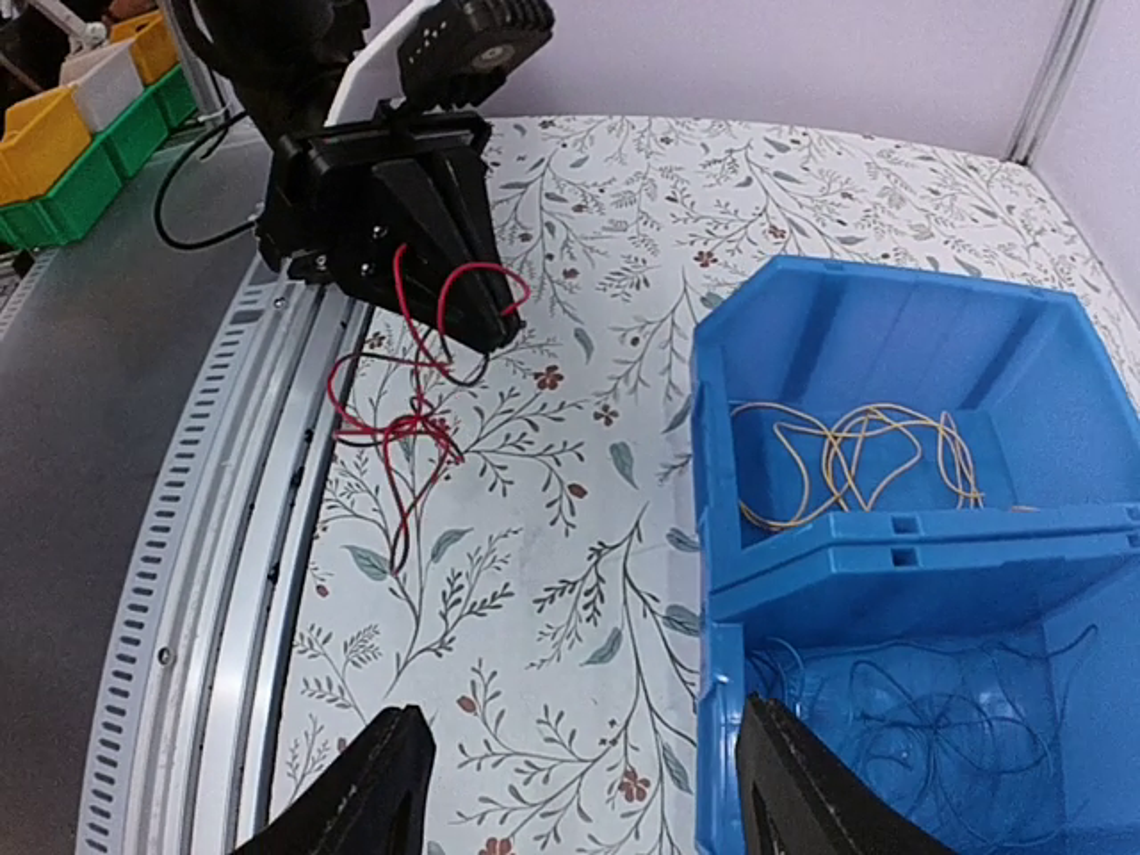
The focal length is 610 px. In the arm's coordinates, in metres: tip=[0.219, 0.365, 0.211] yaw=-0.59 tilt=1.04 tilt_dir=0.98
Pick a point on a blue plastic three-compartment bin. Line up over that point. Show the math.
Blue plastic three-compartment bin: at (955, 649)
Where the gripper would land: (581, 769)
Offset right in the picture ≈ 0.207 m
Offset up in the picture ≈ 0.038 m
Picture right, in the arm's axes = (cos(yaw), sin(yaw)) = (cos(-0.59), sin(-0.59)) = (0.831, -0.556)
Picture up, in the arm's axes = (-sin(yaw), cos(yaw)) = (0.556, 0.831)
Move = offset right * picture right + offset up * picture up = 0.207 * (0.831, -0.556) + 0.038 * (0.556, 0.831) = (0.193, -0.084) m
Goal = tip + move = (0.219, 0.365) + (0.193, -0.084) = (0.412, 0.281) m
Distance to move = sqrt(0.193^2 + (-0.084)^2) = 0.210 m
Already lined up (within 0.02 m)? 0.210 >= 0.02, so no
